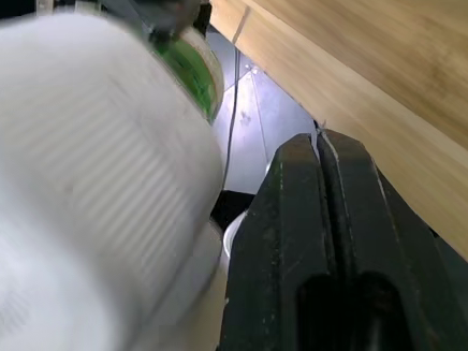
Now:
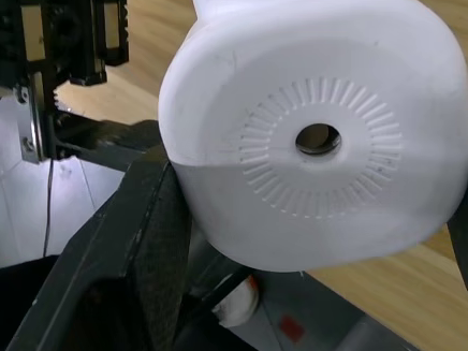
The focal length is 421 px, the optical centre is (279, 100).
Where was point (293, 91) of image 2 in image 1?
moved
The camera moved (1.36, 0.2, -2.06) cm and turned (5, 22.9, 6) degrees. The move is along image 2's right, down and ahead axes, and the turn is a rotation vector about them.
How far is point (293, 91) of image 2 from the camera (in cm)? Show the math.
Match in image 1: it moved, so can't triangulate
Depth ≈ 7.3 cm
